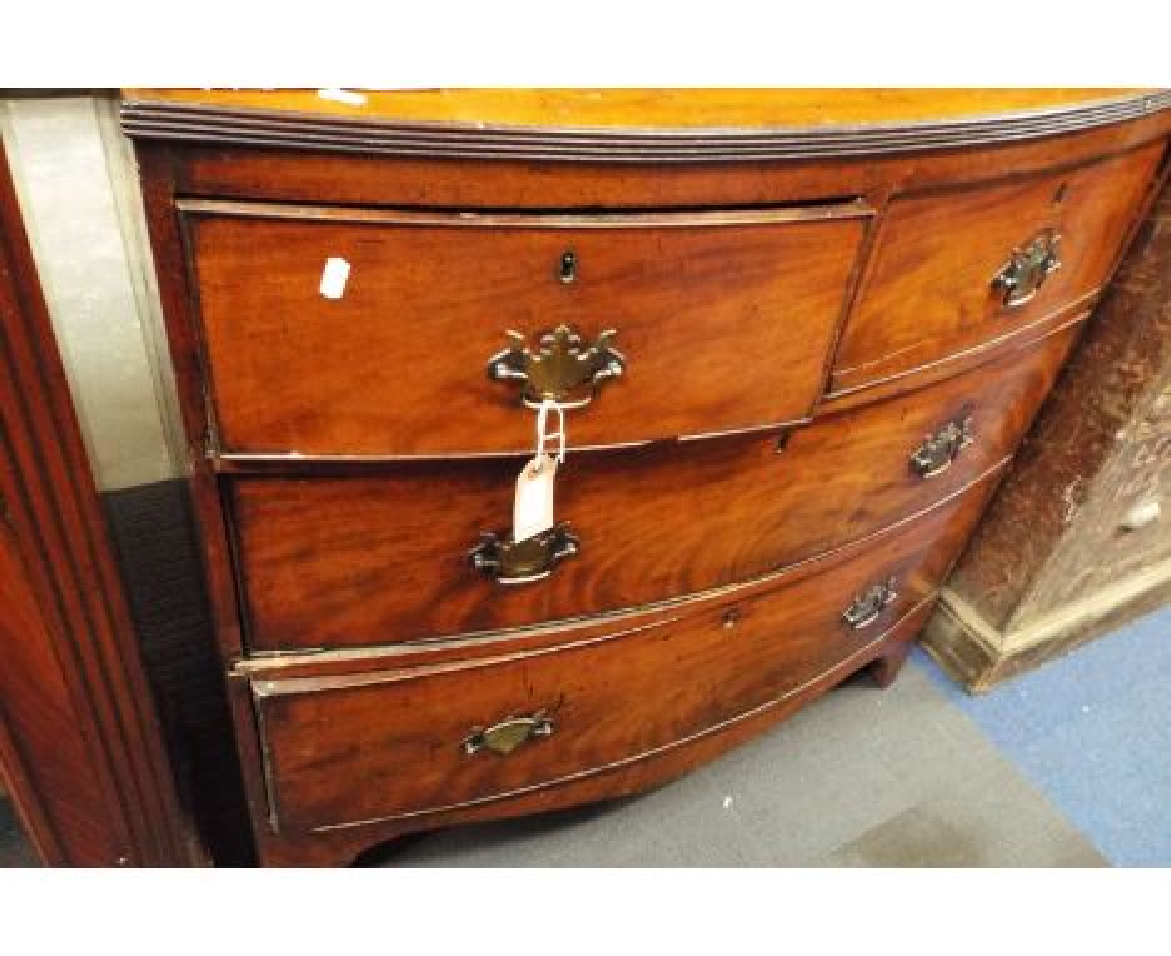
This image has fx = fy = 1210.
Operator: the bottom drawer at (584, 689) further than 20 in from cam
Answer yes or no.
Robot: Yes
Operator: which one is more distant the white price tag at (534, 499) or the top drawer at (491, 284)
Robot: The white price tag
Operator: Looking at this photo, would you say the point at (1077, 411) is nearer to the camera than the point at (626, 339)? Answer yes or no.
Robot: No
Operator: Taking depth into account, what's the distance between the white price tag at (534, 499) and the bottom drawer at (584, 689)?
Robot: 11.2 in
Operator: Is the brass drawer handle at (559, 366) more than 74 in from where the picture was taken? Answer yes or no.
Robot: No
